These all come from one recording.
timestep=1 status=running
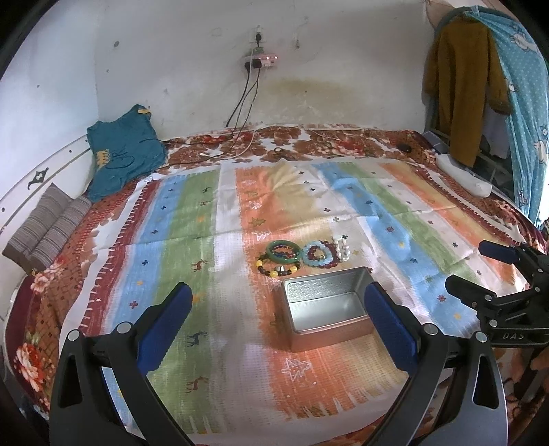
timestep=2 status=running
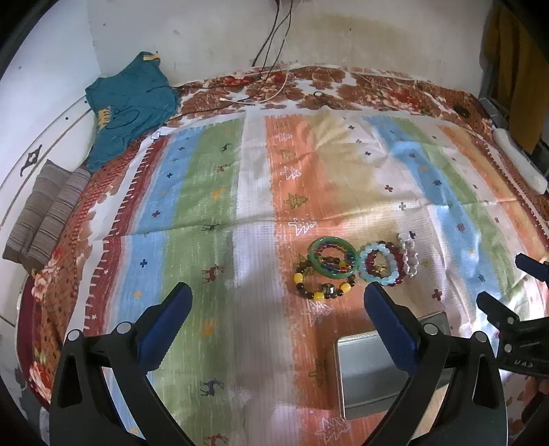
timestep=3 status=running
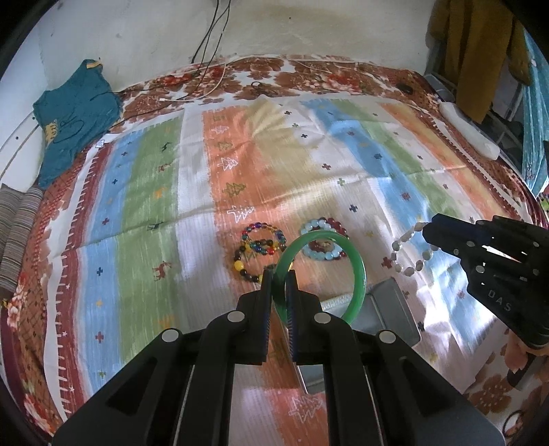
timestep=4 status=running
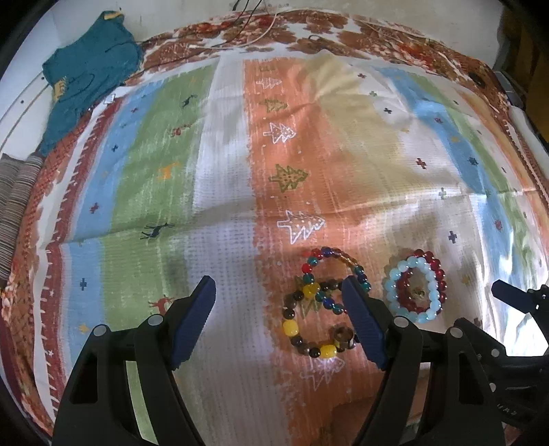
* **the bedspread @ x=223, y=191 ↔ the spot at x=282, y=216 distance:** 3 in
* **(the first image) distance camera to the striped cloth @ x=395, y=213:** 22 in
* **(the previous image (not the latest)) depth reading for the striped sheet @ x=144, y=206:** 13 in
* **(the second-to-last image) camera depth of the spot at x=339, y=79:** 28 in
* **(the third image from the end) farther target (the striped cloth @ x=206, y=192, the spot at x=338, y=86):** the spot at x=338, y=86
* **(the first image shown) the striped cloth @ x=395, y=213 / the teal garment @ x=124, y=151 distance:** 44 in
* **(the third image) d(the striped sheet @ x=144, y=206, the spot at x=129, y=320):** 8 in
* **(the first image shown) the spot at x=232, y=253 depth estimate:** 17 in
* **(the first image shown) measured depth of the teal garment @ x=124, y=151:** 29 in
